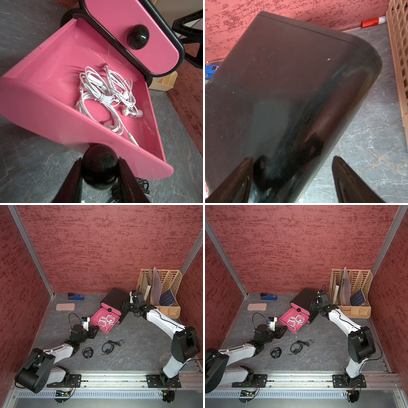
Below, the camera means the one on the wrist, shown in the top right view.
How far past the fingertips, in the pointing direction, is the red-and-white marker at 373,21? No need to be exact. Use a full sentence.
Depth-wise, along the approach, the red-and-white marker at 373,21 lies in front of the fingers by 29 cm.
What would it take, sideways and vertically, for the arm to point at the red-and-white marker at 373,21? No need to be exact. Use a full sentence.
You point straight at the red-and-white marker at 373,21 after moving 21 cm to the right and 12 cm up.
